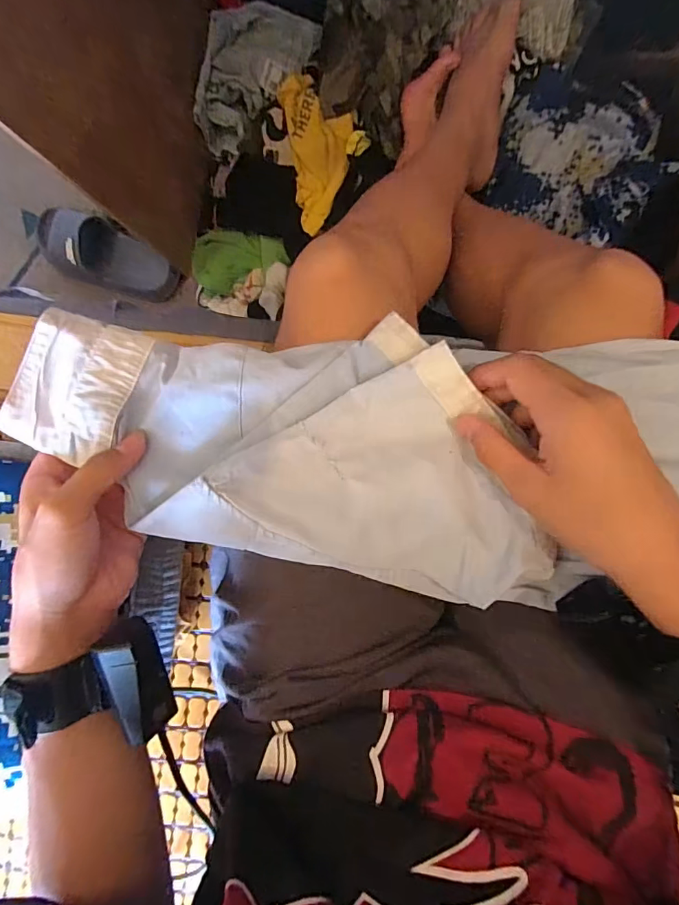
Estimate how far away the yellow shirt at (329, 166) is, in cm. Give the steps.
Edge pixels: (290, 75), (319, 234)
Real span parallel to the image plane ~ 25.6 cm
Span in the image = sqrt((319 - 290)**2 + (234 - 75)**2) = 162 px
Focal length ~ 460 px
Distance from the camera = focal length * real span / span in the image = 460 * 25.6 / 162 = 72.7 cm
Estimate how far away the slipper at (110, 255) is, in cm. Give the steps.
Edge pixels: (36, 231), (182, 281)
Real span parallel to the image plane ~ 29.8 cm
Span in the image = sqrt((182 - 36)**2 + (281 - 231)**2) = 154 px
Distance from the camera = focal length * real span / span in the image = 460 * 29.8 / 154 = 89.0 cm
